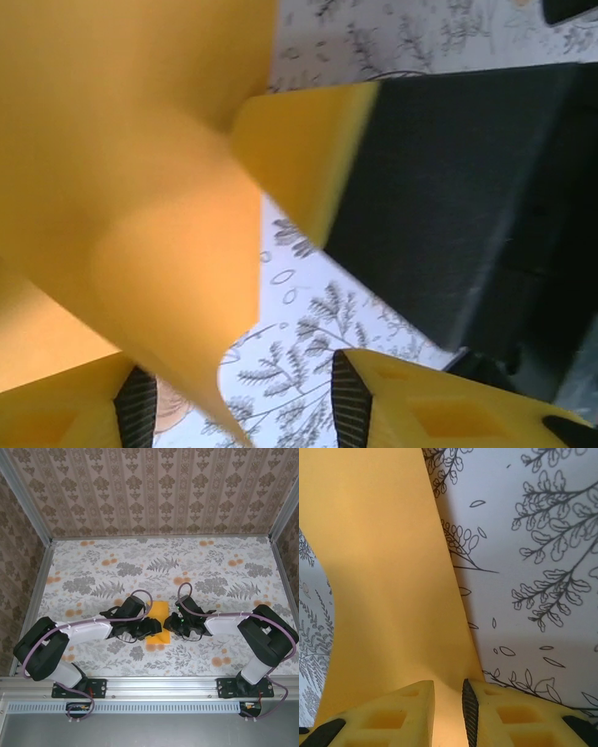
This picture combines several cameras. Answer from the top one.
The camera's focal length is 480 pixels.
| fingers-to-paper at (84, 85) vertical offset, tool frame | Up by 0.049 m |
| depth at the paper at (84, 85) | 0.100 m |
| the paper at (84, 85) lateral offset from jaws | Left by 0.034 m |
